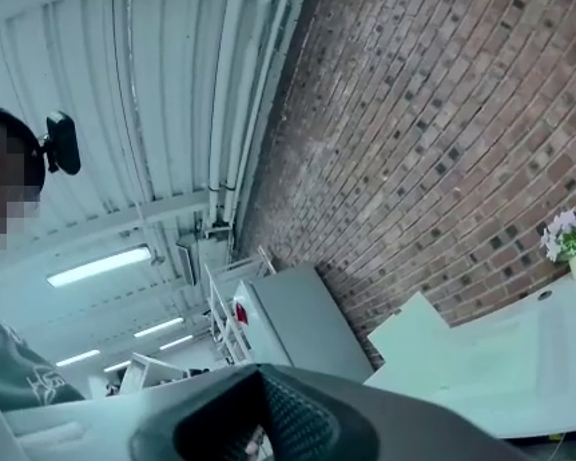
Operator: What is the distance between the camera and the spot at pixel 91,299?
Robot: 2.28 m.
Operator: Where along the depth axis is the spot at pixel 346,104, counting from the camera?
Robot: 1.03 m.
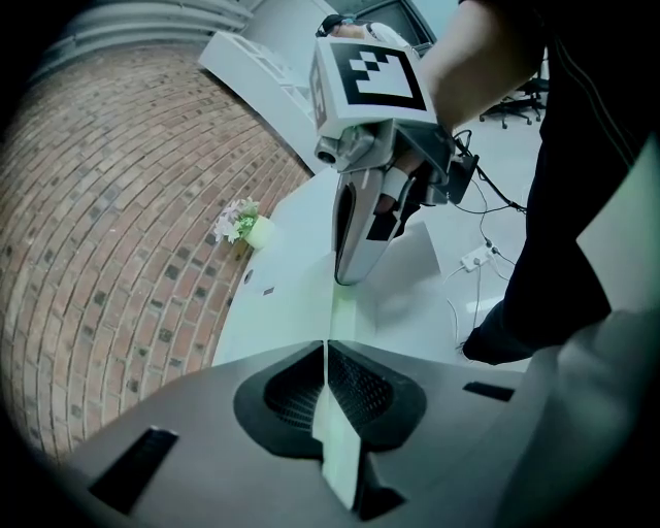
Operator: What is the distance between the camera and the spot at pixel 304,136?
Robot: 0.93 m.
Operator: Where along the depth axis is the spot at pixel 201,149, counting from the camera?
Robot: 0.52 m.
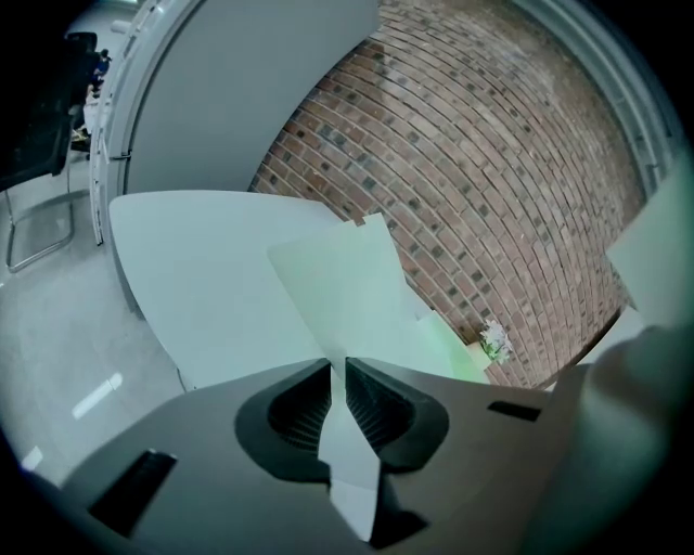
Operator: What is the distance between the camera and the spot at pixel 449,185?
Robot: 0.48 m.
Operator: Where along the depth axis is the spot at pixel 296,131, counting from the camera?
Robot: 0.54 m.
